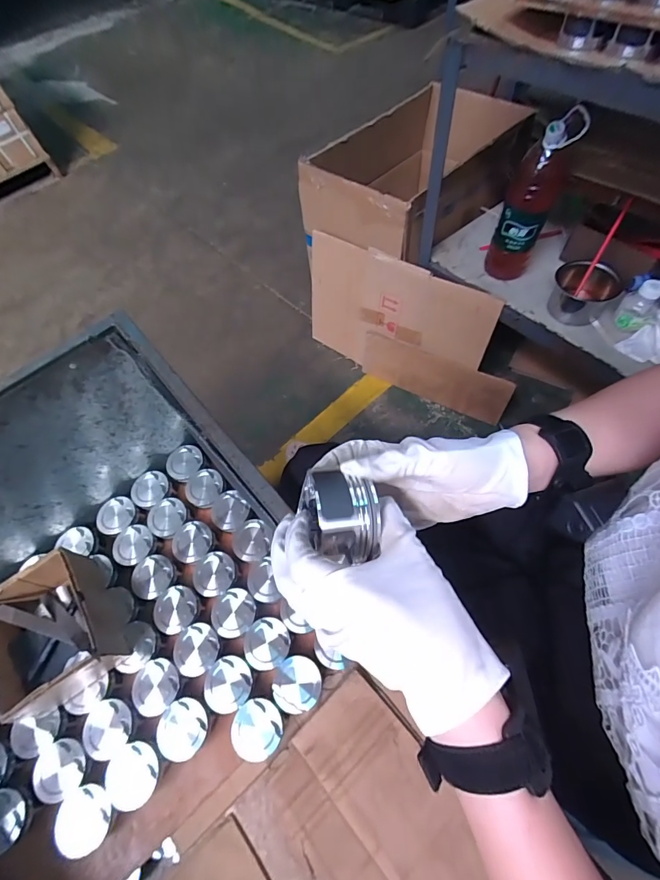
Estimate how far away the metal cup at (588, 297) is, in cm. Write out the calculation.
Edge pixels: (551, 293), (621, 293)
Actual size ≈ 15.7 cm
Size in pixels = 621 - 551 = 70 px
Focal length ≈ 410 px
Distance from the camera = focal length * actual size / size in pixels = 410 * 15.7 / 70 = 92.0 cm
